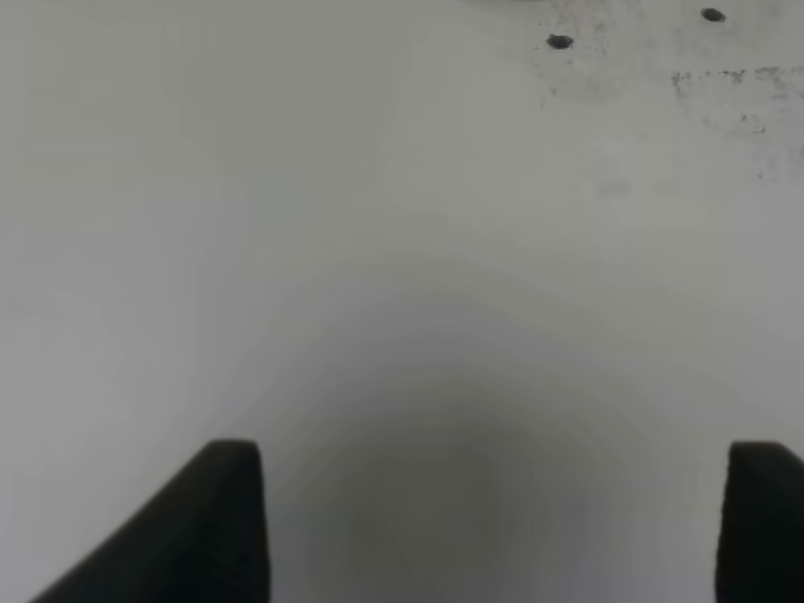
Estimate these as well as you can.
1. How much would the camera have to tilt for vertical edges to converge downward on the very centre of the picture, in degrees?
28 deg
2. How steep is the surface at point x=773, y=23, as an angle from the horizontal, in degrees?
0 deg
